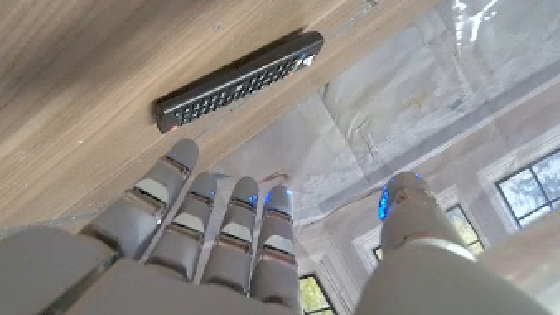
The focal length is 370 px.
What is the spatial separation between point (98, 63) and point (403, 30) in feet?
2.00

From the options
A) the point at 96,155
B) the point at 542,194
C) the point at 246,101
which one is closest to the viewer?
the point at 96,155

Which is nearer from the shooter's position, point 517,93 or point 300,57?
point 300,57

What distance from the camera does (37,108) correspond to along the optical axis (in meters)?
0.20

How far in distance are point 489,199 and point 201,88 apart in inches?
22.42

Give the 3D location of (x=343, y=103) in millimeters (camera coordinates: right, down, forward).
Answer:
(113, -87, 704)

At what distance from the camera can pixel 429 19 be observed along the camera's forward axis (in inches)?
27.50

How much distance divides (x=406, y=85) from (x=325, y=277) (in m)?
0.35

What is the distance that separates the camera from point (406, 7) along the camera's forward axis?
56.7 cm

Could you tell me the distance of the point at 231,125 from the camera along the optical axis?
519mm

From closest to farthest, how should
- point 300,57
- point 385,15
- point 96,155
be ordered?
point 96,155, point 300,57, point 385,15

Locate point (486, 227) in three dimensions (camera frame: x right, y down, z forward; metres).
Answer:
(0.354, 0.117, 0.665)

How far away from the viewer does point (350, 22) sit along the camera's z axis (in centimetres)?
45.0

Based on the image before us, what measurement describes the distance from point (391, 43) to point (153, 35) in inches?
22.41

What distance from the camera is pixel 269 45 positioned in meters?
0.35

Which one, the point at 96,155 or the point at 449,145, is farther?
the point at 449,145

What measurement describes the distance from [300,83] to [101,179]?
0.32 meters

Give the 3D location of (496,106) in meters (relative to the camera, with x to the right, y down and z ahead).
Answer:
(0.361, -0.074, 0.672)

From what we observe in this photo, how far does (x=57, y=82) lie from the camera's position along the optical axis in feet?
0.63

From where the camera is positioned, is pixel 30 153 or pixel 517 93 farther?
pixel 517 93

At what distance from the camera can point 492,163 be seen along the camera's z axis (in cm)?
66.7

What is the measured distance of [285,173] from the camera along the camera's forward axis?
2.318ft

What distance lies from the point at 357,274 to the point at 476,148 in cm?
28.8
